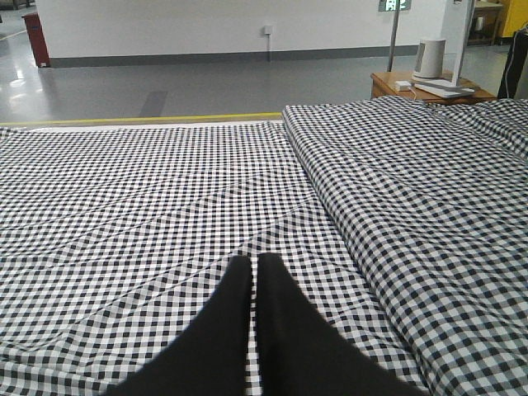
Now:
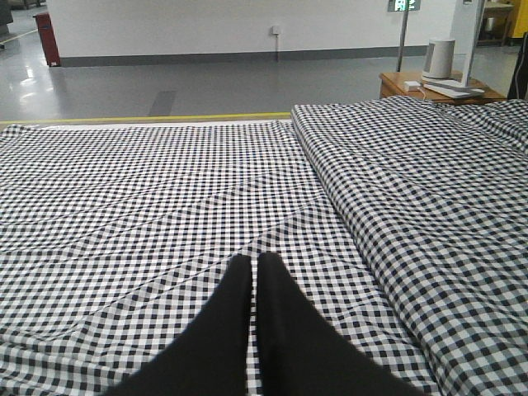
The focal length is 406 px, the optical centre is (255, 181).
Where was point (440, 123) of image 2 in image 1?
[430, 123]
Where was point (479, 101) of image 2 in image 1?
[470, 101]
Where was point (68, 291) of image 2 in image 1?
[53, 299]
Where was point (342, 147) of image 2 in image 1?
[333, 148]
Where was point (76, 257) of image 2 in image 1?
[62, 263]
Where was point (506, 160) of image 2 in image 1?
[496, 160]
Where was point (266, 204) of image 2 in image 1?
[256, 206]
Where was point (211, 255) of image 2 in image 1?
[200, 259]
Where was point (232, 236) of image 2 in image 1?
[222, 239]
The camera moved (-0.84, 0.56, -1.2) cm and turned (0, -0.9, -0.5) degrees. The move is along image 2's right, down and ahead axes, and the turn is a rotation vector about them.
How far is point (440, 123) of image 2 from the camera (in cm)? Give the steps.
Match in image 1: (430, 123)
Lens distortion: small
Without the rotation = (430, 123) rotated by (0, 0.9, 0.5) degrees = (438, 124)
Disparity in x = 438 - 440 = -2 px, too small to triangulate
Depth by eye: about 119.9 cm
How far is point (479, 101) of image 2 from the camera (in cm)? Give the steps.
Match in image 1: (470, 101)
Lens distortion: small
Without the rotation = (470, 101) rotated by (0, 0.9, 0.5) degrees = (479, 102)
Disparity in y = 102 - 101 = 1 px, too small to triangulate
Depth by eye: about 170.7 cm
